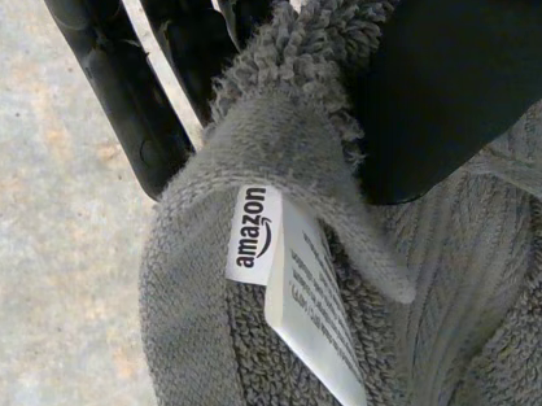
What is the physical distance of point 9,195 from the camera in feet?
2.083

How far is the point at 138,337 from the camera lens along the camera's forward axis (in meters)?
0.659

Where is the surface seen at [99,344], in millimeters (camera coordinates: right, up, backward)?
(-210, -174, -650)

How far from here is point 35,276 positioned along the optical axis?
2.097 ft

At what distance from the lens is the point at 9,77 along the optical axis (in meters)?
0.635

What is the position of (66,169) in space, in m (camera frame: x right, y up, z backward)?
(-0.250, 0.042, -0.647)

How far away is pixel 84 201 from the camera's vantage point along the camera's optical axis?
2.135 feet

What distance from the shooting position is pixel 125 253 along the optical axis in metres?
0.658

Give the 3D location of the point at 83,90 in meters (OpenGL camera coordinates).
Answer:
(-0.233, 0.141, -0.651)

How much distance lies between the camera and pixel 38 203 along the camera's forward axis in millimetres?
641

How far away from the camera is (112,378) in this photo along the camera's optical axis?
65.1cm

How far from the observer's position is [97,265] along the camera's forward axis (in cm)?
65.2

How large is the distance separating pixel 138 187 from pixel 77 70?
0.163 metres
